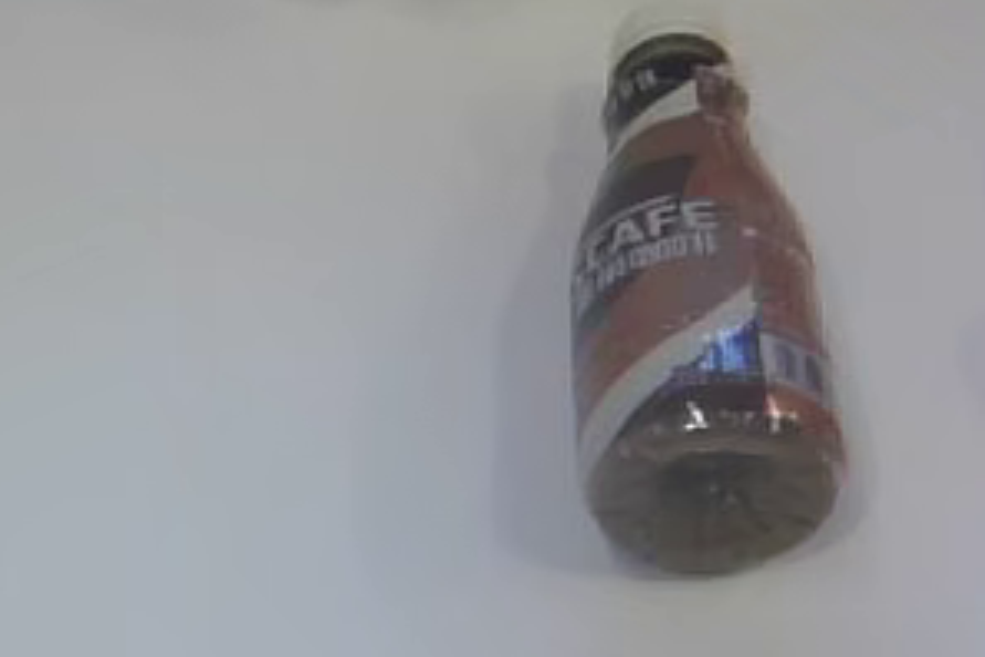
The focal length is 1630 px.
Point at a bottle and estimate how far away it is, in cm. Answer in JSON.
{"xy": [704, 373], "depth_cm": 34.8}
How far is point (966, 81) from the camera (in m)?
0.469
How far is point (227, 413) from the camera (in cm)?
43.3
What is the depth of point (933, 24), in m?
0.485
